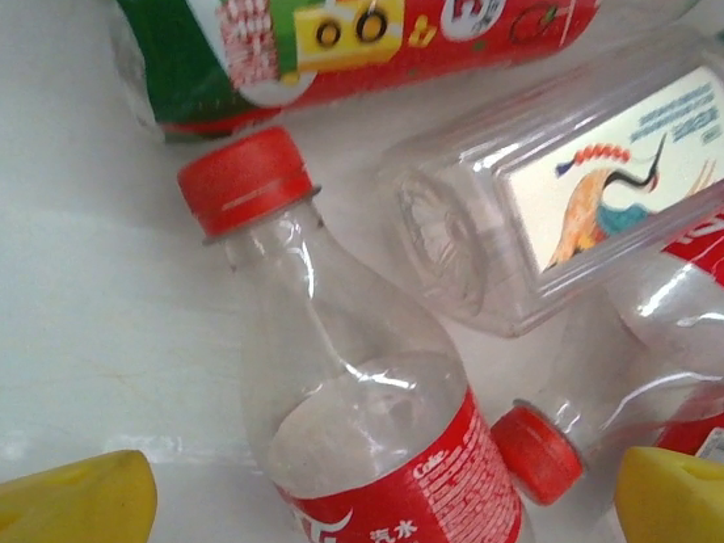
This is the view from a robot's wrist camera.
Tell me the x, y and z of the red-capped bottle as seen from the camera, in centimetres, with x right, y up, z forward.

0.0, -4.0, 12.0

